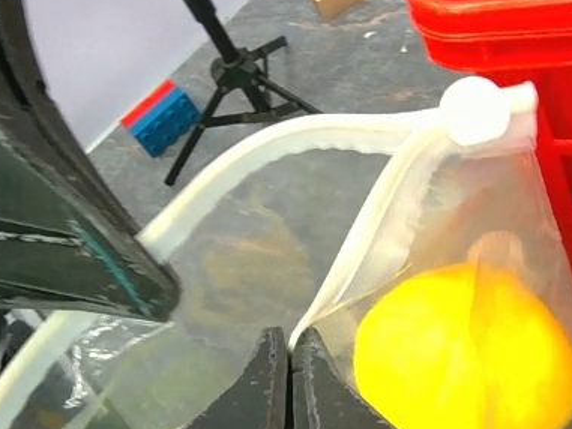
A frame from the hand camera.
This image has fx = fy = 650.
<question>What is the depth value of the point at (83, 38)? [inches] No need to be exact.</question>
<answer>Somewhere near 28 in.</answer>
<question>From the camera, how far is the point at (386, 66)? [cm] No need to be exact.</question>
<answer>Close to 57 cm.</answer>
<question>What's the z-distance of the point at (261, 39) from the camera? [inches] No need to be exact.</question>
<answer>About 27 in from the camera.</answer>
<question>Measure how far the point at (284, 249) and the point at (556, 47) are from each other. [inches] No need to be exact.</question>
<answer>It's about 4 in.</answer>
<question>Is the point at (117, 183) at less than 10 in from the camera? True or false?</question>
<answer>false</answer>
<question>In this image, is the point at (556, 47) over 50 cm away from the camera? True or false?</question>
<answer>false</answer>
